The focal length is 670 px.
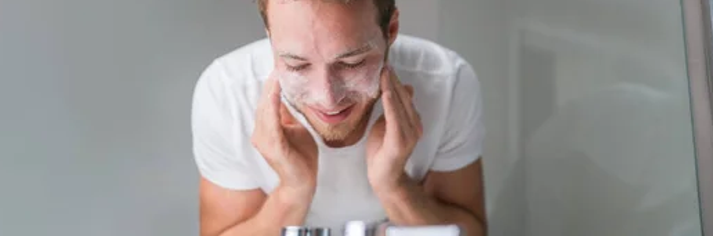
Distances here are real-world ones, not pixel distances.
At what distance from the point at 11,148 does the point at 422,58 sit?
26.2 inches

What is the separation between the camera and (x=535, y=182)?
1.09m

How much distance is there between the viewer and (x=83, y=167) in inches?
42.3

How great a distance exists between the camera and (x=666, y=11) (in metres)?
1.18

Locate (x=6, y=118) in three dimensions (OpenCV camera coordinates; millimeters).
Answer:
(-554, 0, 1081)

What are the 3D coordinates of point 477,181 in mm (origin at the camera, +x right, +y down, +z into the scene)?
(195, 103, 1085)

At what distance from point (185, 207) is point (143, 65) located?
0.81 feet

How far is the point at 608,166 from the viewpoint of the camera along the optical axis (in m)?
1.12

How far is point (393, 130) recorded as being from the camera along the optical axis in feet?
3.46

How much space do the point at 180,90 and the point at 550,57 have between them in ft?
2.04

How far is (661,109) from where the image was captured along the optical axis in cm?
114

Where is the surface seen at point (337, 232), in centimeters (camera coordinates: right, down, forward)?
(-3, 17, 102)

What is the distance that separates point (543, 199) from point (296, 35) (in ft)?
1.56

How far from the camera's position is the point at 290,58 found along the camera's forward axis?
3.40 ft

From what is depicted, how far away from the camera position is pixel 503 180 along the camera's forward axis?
1086mm

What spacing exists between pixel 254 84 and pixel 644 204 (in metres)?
0.67

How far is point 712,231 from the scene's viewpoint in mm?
1087

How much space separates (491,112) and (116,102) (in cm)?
61
